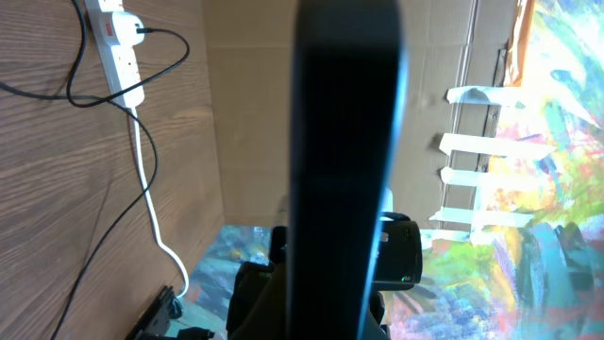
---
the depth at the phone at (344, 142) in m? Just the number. 0.043
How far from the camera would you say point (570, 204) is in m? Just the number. 0.977
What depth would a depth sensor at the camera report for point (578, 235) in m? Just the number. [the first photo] 1.010
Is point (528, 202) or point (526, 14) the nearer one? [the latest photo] point (526, 14)
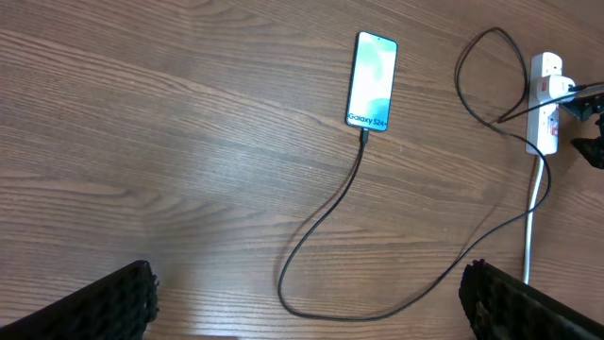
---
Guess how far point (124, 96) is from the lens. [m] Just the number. 0.395
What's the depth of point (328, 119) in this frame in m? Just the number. 0.486
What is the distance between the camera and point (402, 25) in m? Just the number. 0.532
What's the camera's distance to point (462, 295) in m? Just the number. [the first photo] 1.132
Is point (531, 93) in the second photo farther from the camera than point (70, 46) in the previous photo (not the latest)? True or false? true
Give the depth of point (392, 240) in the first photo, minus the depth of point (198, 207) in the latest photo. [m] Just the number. -0.162
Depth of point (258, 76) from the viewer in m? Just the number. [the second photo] 0.451
